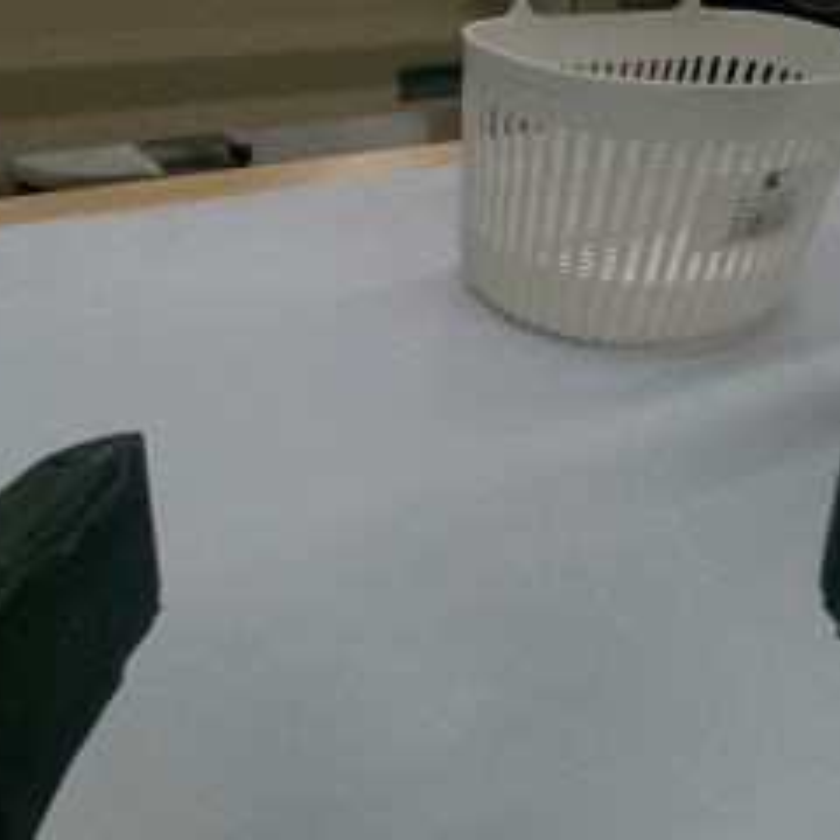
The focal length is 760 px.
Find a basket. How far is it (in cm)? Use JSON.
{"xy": [666, 169], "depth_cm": 25.0}
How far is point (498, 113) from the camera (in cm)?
26.9
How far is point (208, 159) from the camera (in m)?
2.044
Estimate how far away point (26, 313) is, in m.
0.312
